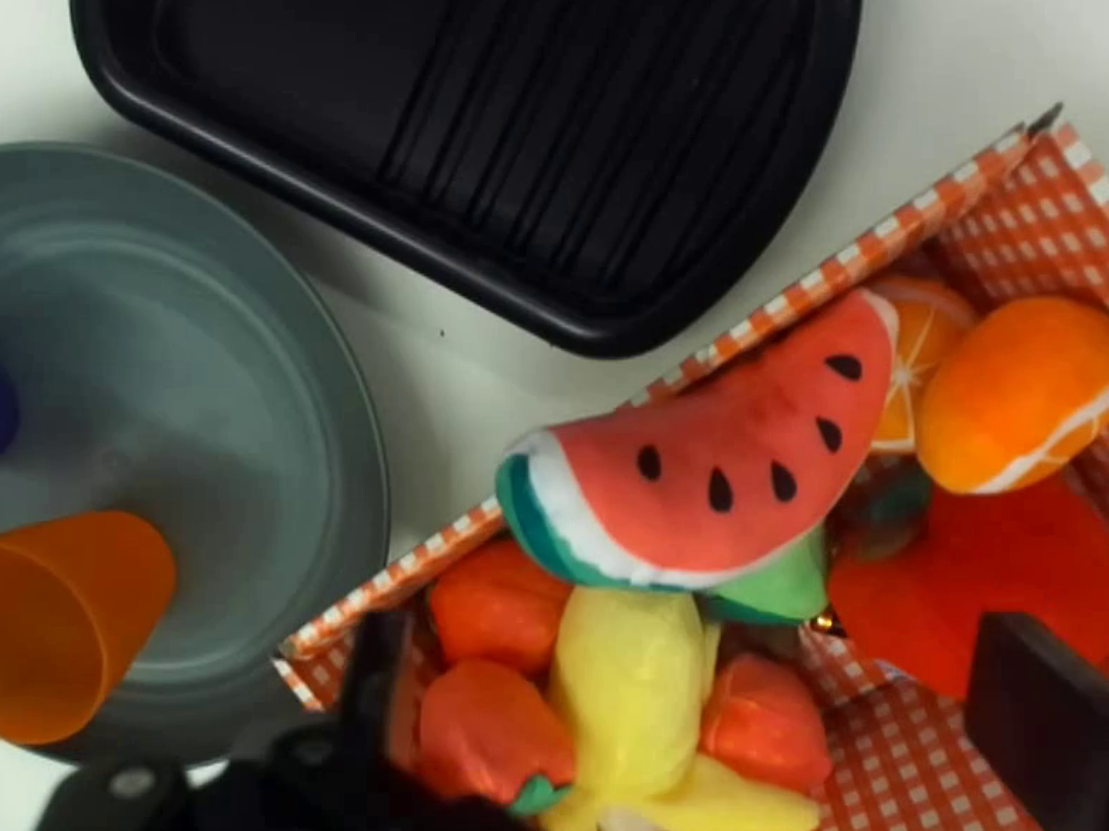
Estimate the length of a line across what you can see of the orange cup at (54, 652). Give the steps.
True size ≈ 7.6 cm
Opposite edges: (22, 528), (76, 732)
Size in the image = sqrt((76 - 22)^2 + (732 - 528)^2) = 211 px
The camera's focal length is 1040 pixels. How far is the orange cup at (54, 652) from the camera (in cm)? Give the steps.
Depth = focal length * true size / size in the image = 1040 * 7.6 / 211 = 37.5 cm
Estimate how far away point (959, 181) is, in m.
0.249
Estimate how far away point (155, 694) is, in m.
0.449
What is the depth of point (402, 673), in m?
0.142
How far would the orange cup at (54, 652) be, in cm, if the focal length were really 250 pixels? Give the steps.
Depth = focal length * true size / size in the image = 250 * 7.6 / 211 = 9.0 cm
